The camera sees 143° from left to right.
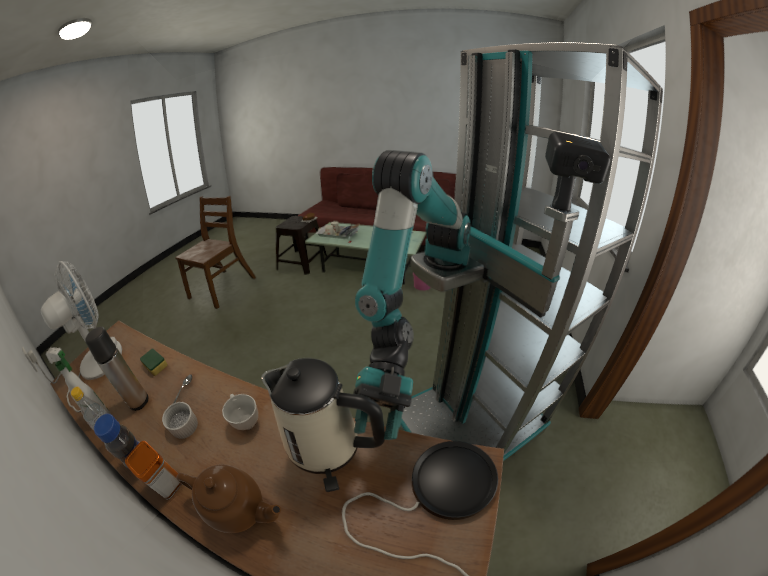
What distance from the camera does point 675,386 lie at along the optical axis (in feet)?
4.242

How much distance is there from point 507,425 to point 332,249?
2685mm

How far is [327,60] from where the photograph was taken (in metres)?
2.896

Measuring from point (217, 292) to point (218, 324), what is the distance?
20.92 inches

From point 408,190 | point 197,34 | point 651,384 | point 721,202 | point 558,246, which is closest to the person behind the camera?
point 408,190

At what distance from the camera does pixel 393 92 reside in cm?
294.1

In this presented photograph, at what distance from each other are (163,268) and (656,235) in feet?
14.577

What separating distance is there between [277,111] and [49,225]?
121.31 inches

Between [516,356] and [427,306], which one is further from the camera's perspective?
[427,306]

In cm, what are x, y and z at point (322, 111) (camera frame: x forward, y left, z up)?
(327.1, 74.9, 215.0)

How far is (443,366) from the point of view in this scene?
52.11 inches

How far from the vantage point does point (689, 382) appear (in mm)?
1240

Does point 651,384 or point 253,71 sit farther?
point 253,71

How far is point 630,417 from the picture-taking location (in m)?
1.368

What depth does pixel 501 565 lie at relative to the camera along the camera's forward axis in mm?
844

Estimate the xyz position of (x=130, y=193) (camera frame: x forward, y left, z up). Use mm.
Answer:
(2629, 2980, 1111)

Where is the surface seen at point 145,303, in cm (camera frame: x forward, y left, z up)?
(246.6, 242.2, -15.7)

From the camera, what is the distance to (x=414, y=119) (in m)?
3.051

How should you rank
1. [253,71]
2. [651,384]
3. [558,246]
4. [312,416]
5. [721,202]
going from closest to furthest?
[312,416] → [558,246] → [721,202] → [651,384] → [253,71]

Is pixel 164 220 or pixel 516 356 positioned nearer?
pixel 516 356

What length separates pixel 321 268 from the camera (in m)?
2.978

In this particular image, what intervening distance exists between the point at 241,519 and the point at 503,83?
1.154 m

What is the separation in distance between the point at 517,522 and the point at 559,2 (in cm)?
370.8
